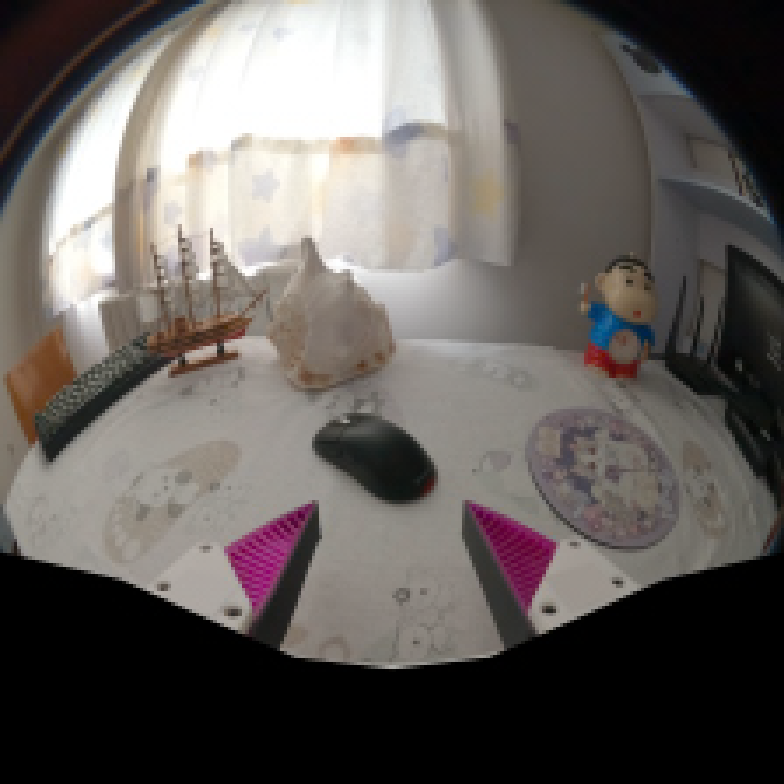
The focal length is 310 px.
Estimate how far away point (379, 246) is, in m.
0.592
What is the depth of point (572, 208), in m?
0.561
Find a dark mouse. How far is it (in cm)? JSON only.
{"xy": [372, 449], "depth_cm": 26.4}
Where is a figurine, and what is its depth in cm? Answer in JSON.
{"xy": [621, 337], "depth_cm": 40.7}
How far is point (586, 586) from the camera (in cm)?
6.5
